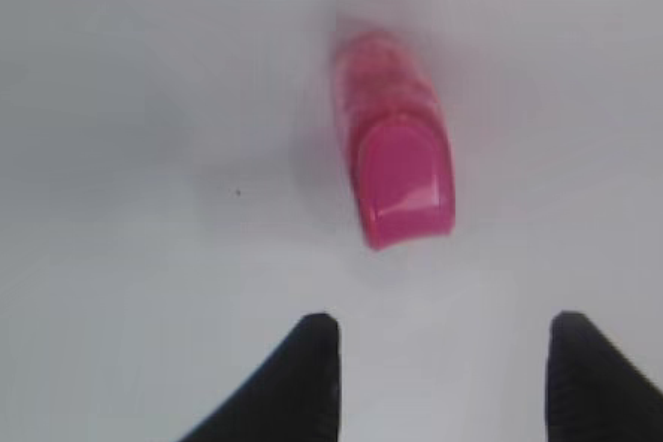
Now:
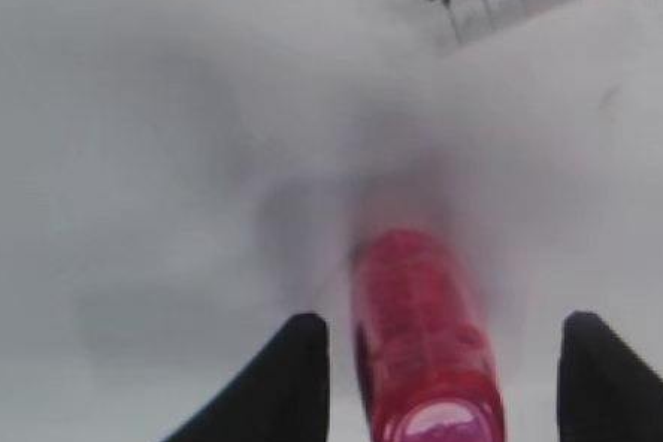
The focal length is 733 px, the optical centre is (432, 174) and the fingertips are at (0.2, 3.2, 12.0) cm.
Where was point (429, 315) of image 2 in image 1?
[389, 76]
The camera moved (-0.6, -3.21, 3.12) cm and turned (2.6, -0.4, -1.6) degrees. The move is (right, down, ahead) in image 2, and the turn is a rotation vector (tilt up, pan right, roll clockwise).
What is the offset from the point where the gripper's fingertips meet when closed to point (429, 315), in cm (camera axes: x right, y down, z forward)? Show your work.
In image 1: (389, 76)
Lens distortion: small
Corrected for the turn = (389, 76) rotated by (-2.6, 0.4, 1.6) degrees = (397, 109)
Parallax in y = 109 - 315 = -206 px
Pixels from centre = 109 - 174 = -65 px
Depth = (focal length * move down - pixels from centre * move ahead) / parallax = (733 * (-3.21) - (-65) * 3.12) / (-206) = (-2352.93 - (-202.8)) / (-206) = -2150.13 / (-206) = 10.4 cm
Right of the camera = (x - centre x) * depth / focal length = (429 - 432) * 10.4 / 733 = 0.0 cm
Down from the camera = (y - centre y) * depth / focal length = (315 - 174) * 10.4 / 733 = 2.0 cm
From the fingertips = (right, down, depth) - fingertips = (0.0, 2.0, 10.4) - (0.2, 3.2, 12.0) = (-0.2, -1.2, -1.6) cm
Between the fingers? maybe
